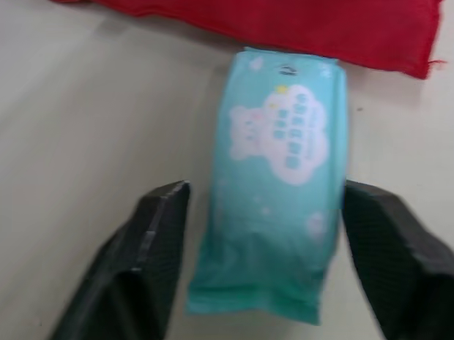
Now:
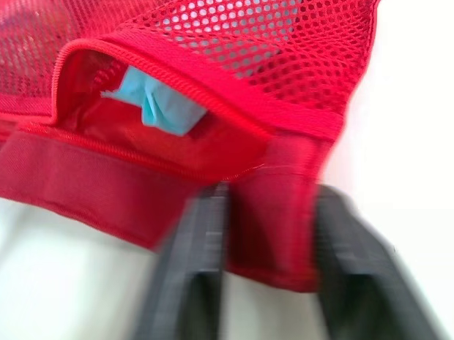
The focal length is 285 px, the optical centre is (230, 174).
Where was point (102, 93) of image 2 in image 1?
out of view
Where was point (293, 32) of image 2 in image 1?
out of view
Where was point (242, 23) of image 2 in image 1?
out of view
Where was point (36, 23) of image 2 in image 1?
out of view
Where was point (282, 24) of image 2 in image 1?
out of view
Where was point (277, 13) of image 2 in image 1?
out of view
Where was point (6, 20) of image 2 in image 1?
out of view
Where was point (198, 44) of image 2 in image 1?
out of view
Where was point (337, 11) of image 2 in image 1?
out of view
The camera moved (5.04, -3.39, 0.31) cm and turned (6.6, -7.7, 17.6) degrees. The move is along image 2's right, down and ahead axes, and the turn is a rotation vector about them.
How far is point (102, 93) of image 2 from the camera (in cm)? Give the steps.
Same point in image 1: out of view, so can't triangulate
Estimated depth: about 11.9 cm
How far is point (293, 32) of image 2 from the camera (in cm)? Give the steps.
Same point in image 1: out of view, so can't triangulate
Estimated depth: about 11.3 cm
